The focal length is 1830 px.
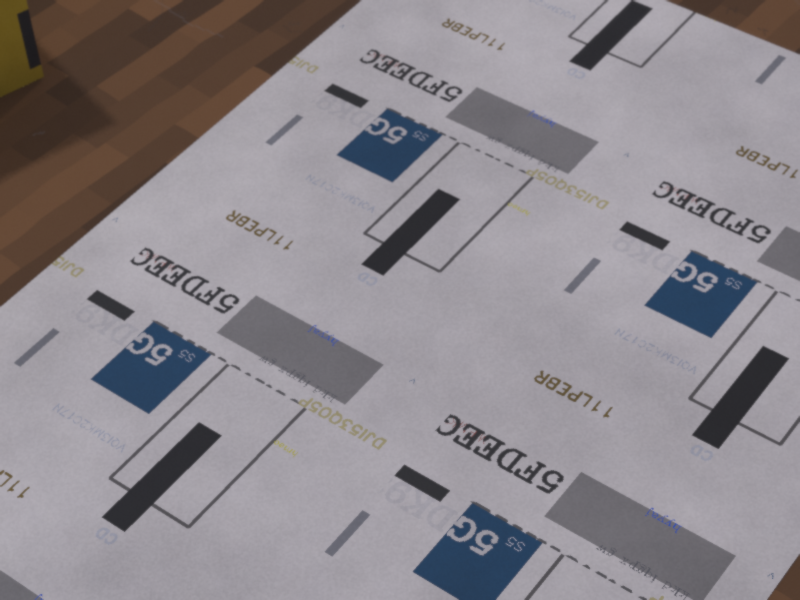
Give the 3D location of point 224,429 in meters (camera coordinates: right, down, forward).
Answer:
(-0.044, 0.032, 0.456)

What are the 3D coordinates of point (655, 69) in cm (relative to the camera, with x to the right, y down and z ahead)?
(7.6, -6.8, 54.4)

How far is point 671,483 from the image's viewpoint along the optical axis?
440 mm

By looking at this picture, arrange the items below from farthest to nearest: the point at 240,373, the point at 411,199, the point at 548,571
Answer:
the point at 411,199
the point at 240,373
the point at 548,571

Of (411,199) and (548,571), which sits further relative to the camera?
(411,199)

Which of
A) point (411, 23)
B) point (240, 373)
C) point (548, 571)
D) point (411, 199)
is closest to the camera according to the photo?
point (548, 571)

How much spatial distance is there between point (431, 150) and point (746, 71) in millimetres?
99

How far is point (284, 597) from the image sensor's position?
0.422m

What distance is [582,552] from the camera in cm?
42.8

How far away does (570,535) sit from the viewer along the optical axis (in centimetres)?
43.1

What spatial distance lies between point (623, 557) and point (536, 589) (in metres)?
0.022

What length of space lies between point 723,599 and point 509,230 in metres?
0.128

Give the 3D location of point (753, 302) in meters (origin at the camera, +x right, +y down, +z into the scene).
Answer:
(0.092, 0.001, 0.479)

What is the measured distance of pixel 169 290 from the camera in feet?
1.606

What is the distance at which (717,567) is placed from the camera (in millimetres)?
424

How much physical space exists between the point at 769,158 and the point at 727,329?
67 mm

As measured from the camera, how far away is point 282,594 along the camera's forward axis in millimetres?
423

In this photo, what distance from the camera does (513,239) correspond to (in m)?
0.498

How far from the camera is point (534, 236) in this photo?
0.499 m

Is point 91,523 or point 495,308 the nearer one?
point 91,523

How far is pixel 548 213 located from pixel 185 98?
0.384 feet

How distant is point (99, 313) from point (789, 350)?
0.180m
